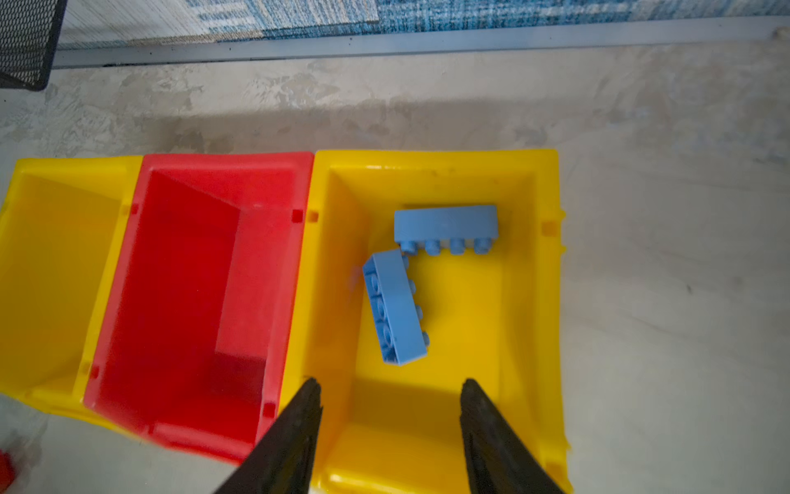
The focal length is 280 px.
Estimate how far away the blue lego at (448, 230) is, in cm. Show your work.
Real size ≈ 6.2 cm
Opposite edges: (394, 234), (497, 228)
Size in pixels = sqrt((497 - 394)^2 + (234 - 228)^2) = 103 px
Depth = focal length * real size / size in pixels = 280 * 6.2 / 103 = 16.9 cm
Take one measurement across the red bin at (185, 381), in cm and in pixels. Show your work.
Real size ≈ 17.9 cm
Opposite edges: (171, 447), (237, 155)
Size in pixels = sqrt((237 - 171)^2 + (447 - 155)^2) = 299 px
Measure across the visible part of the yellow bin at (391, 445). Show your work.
Real size ≈ 11.8 cm
Opposite edges: (292, 323), (558, 321)
Size in pixels = sqrt((558 - 292)^2 + (323 - 321)^2) = 266 px
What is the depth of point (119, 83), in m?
0.316
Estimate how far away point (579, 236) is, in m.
0.187
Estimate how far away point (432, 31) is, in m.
0.263
